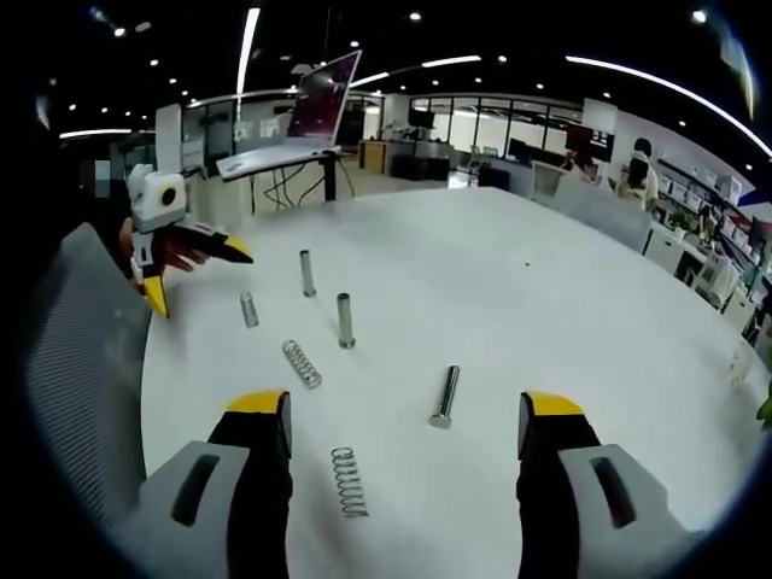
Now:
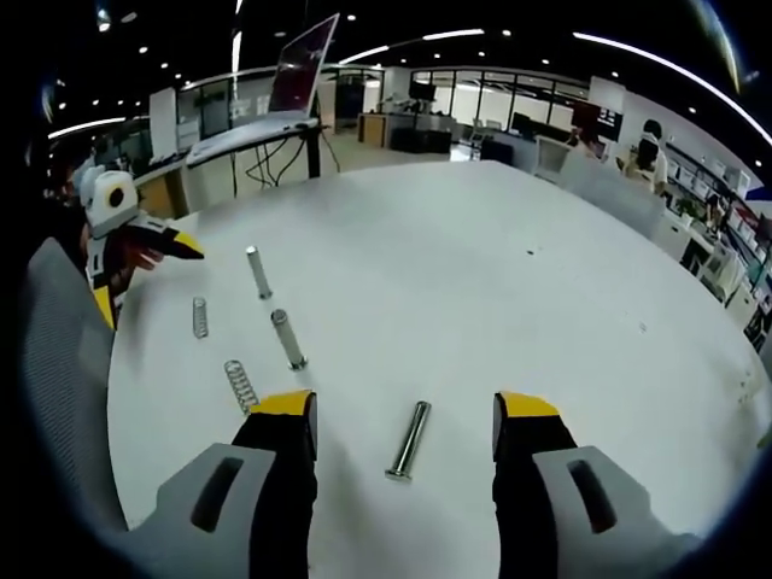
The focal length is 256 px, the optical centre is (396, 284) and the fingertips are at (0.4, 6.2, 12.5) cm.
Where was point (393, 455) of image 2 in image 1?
[435, 404]
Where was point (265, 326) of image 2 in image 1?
[313, 316]
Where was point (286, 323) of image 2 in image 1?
[347, 304]
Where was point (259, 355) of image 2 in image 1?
[311, 338]
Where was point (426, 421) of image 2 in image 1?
[457, 380]
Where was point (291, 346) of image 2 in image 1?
[348, 324]
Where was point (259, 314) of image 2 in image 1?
[306, 308]
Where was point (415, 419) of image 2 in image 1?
[449, 377]
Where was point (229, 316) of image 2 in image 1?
[276, 310]
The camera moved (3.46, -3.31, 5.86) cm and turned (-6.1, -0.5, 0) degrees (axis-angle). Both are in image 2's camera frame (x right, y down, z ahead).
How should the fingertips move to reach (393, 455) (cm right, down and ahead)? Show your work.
In image 1: (435, 404)
Lens distortion: too large to triangulate
Depth ~ 14.0 cm
Right of the camera ~ -0.2 cm
Down from the camera ~ 11.1 cm
From the fingertips = (right, down, depth) - fingertips = (-0.2, 11.1, 14.0) - (0.4, 6.2, 12.5) = (-0.6, 4.9, 1.5) cm
Would the fingertips close on that exact spot? no
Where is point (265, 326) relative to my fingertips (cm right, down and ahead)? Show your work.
In image 1: (313, 316)
Lens distortion: too large to triangulate
Depth ~ 21.8 cm
Right of the camera ~ -12.3 cm
Down from the camera ~ 4.0 cm
From the fingertips = (right, down, depth) - fingertips = (-12.3, 4.0, 21.8) - (0.4, 6.2, 12.5) = (-12.7, -2.2, 9.3) cm
Would the fingertips close on that exact spot? no
